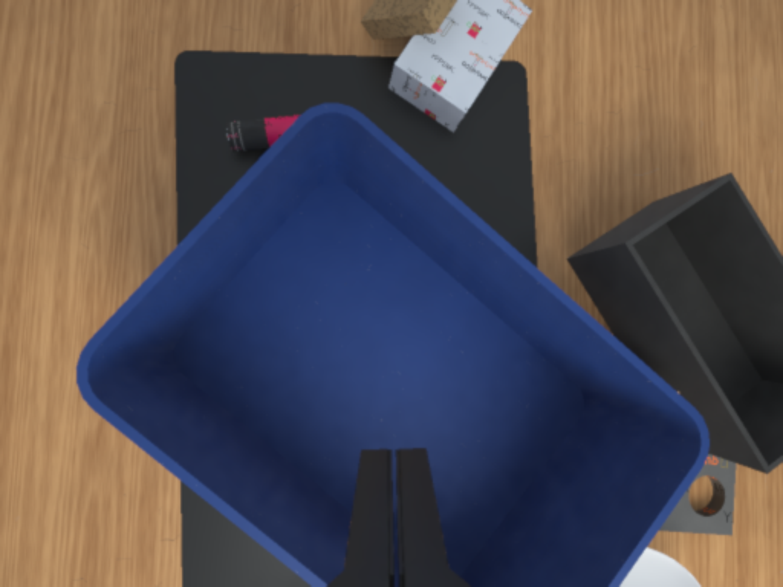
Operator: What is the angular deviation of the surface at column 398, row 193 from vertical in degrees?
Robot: 0 degrees
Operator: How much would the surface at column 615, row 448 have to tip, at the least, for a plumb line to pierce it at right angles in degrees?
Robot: 90 degrees
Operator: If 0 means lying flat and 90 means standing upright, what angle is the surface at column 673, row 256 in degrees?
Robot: 1 degree
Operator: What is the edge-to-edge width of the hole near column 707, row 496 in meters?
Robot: 0.033 m
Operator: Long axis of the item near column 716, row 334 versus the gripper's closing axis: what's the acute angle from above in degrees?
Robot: 59 degrees
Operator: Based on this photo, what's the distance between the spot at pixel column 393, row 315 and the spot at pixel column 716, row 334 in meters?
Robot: 0.279 m
